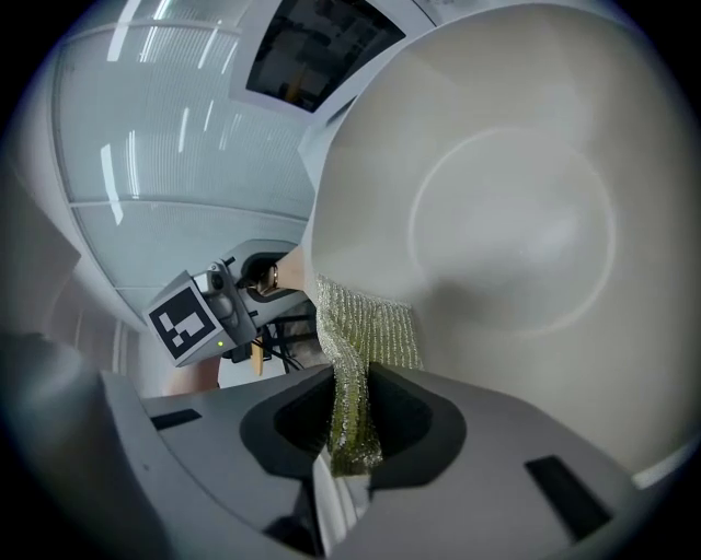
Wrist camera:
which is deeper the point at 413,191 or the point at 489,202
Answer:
the point at 413,191
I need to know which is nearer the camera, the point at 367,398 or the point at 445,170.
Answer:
the point at 367,398
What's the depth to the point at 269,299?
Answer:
about 0.187 meters
